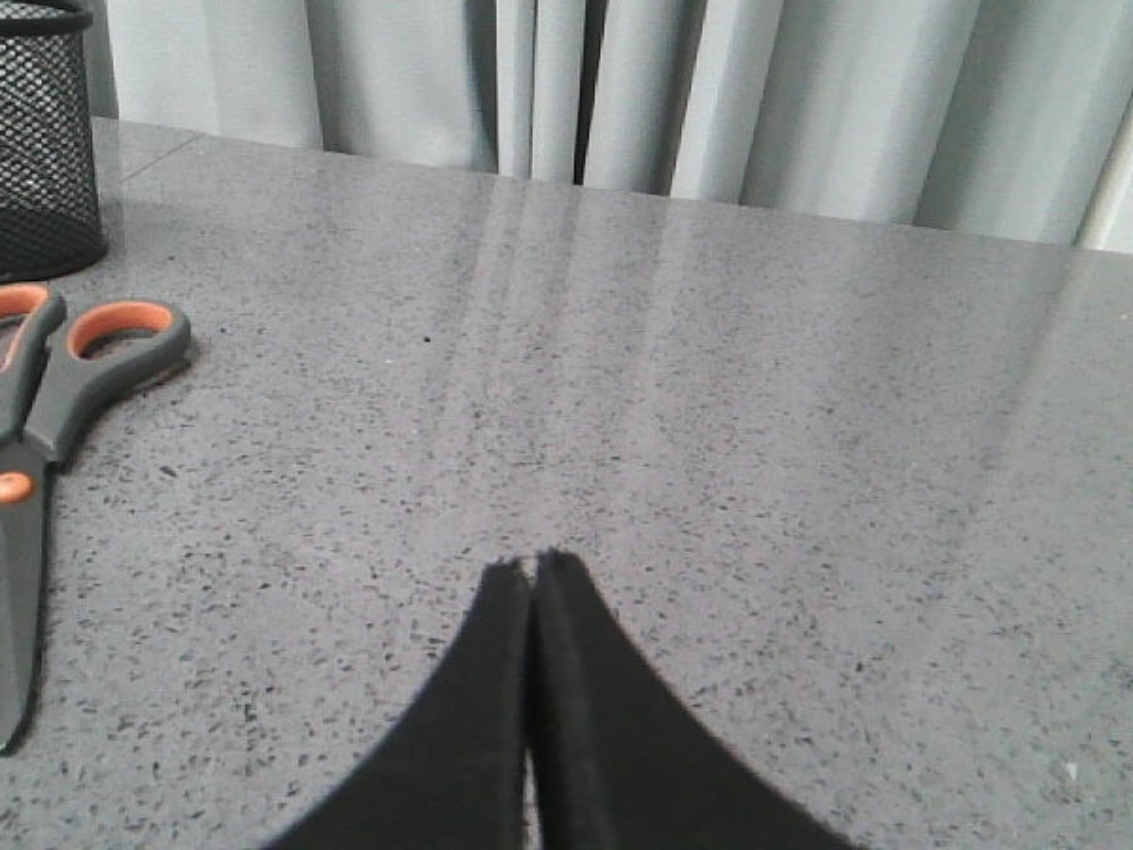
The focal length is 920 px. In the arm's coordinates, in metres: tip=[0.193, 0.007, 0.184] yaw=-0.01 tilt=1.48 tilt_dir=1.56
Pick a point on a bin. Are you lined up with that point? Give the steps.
Bin: at (10, 135)
Where the gripper would land if lowered straight down: below the image
Error right in the image ≈ -0.195 m
Error up in the image ≈ 0.265 m
Image right, in the arm's axes = (cos(yaw), sin(yaw)) = (cos(-0.01), sin(-0.01)) = (1.000, -0.010)
Image up, in the arm's axes = (-sin(yaw), cos(yaw)) = (0.010, 1.000)
Move = error right · image right + error up · image up = -0.195 · (1.000, -0.010) + 0.265 · (0.010, 1.000) = (-0.192, 0.267) m
Target = tip + move = (0.193, 0.007) + (-0.192, 0.267) = (0.001, 0.274) m
Distance to move = √((-0.192)² + 0.267²) = 0.329 m
Lined up (within 0.02 m)? 0.329 ≥ 0.02, so no
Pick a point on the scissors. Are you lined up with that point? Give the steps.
Scissors: at (19, 452)
Where the gripper would land if lowered straight down: below the image
Error right in the image ≈ -0.133 m
Error up in the image ≈ 0.126 m
Image right, in the arm's axes = (cos(yaw), sin(yaw)) = (cos(-0.01), sin(-0.01)) = (1.000, -0.010)
Image up, in the arm's axes = (-sin(yaw), cos(yaw)) = (0.010, 1.000)
Move = error right · image right + error up · image up = -0.133 · (1.000, -0.010) + 0.126 · (0.010, 1.000) = (-0.132, 0.127) m
Target = tip + move = (0.193, 0.007) + (-0.132, 0.127) = (0.061, 0.134) m
Distance to move = √((-0.132)² + 0.127²) = 0.183 m
Lined up (within 0.02 m)? 0.183 ≥ 0.02, so no
